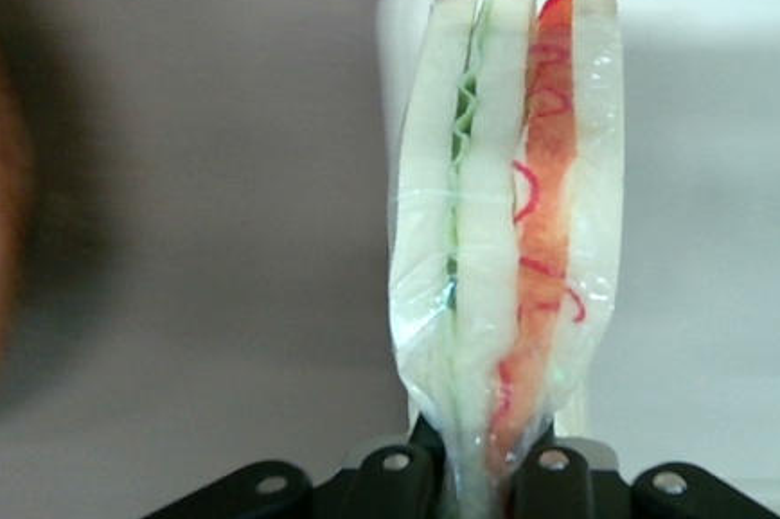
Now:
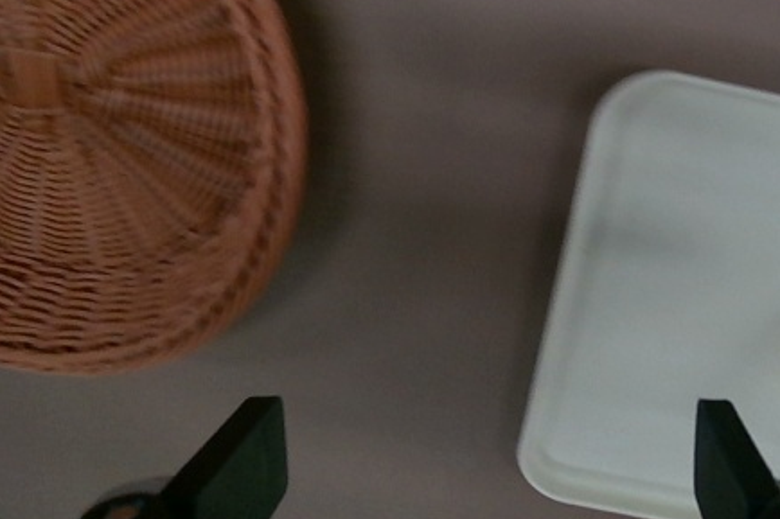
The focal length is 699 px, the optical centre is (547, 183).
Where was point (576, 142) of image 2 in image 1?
[384, 68]
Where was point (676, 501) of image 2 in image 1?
hidden
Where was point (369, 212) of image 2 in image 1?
[160, 215]
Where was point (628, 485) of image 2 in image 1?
hidden
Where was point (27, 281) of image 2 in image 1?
out of view
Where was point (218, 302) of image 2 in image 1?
out of view
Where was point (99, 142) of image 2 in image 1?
out of view
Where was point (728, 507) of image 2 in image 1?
on the gripper
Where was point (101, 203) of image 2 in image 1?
out of view
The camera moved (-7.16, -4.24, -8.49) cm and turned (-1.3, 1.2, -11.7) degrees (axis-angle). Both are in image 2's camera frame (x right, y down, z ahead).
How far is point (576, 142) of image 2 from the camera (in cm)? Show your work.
Match in image 1: (384, 68)
Lens distortion: small
Without the rotation = (384, 68) rotated by (1.3, -1.2, 11.7) degrees = (396, 19)
Parallax in x = 396 - 576 = -180 px
Pixels from centre = 396 - 547 = -151 px
Depth = (focal length * move right - pixels from centre * move ahead) / parallax = (699 * (-7.16) - (-151) * (-8.49)) / (-180) = (-5004.84 - 1281.99) / (-180) = -6286.83 / (-180) = 34.9 cm
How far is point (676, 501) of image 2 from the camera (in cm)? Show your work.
Match in image 1: hidden, so can't triangulate
Estimated depth: about 42.0 cm
